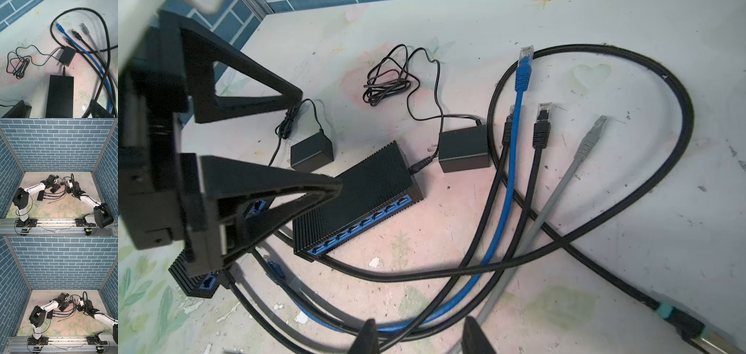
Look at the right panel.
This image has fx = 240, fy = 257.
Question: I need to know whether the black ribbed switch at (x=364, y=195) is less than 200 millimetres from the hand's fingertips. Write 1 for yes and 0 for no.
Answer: 1

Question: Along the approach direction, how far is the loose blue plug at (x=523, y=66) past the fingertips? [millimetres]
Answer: 210

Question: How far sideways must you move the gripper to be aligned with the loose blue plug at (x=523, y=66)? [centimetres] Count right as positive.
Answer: +11.2

